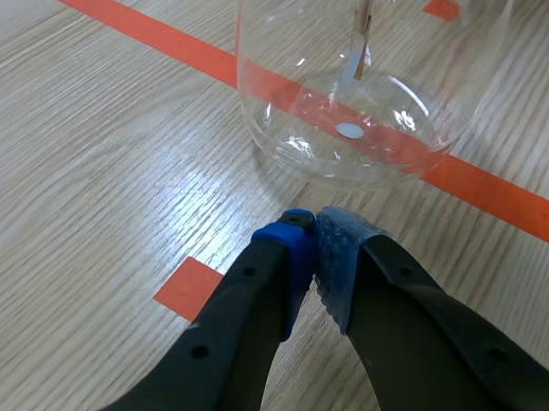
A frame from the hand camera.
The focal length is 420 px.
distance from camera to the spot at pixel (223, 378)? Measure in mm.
61 millimetres from the camera.
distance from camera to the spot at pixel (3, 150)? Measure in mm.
187 millimetres from the camera.
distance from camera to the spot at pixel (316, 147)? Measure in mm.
181 millimetres from the camera.
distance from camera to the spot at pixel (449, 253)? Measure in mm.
151 millimetres from the camera.
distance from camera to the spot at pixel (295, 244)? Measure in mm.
105 millimetres from the camera.
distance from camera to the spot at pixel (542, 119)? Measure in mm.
187 millimetres from the camera.
